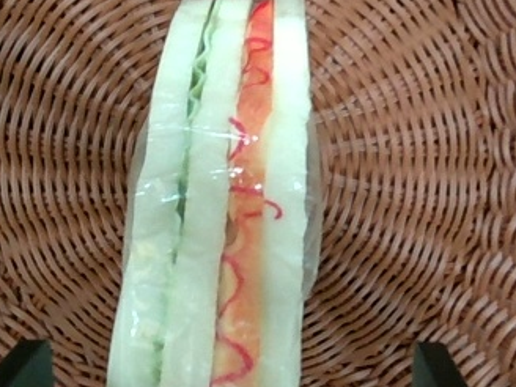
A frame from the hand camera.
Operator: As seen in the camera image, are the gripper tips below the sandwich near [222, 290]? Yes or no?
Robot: Yes
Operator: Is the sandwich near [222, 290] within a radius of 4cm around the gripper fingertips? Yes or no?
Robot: Yes
